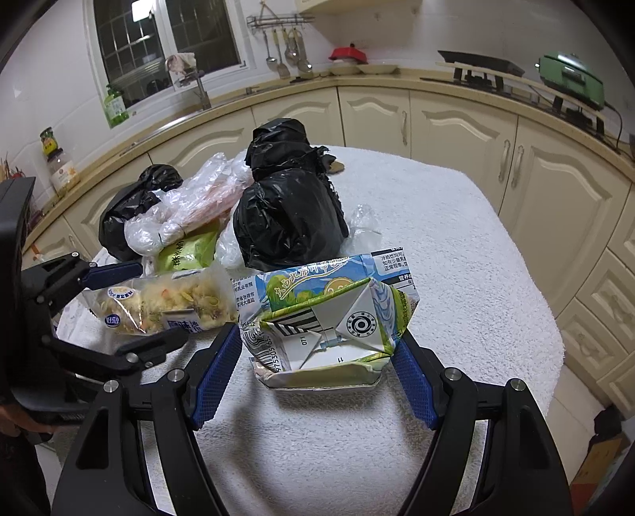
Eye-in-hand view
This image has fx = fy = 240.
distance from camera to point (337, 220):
6.1 inches
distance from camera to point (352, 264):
3.8 inches
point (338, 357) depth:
3.5 inches
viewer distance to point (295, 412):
4.4 inches
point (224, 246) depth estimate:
7.4 inches
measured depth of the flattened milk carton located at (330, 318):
3.6 inches
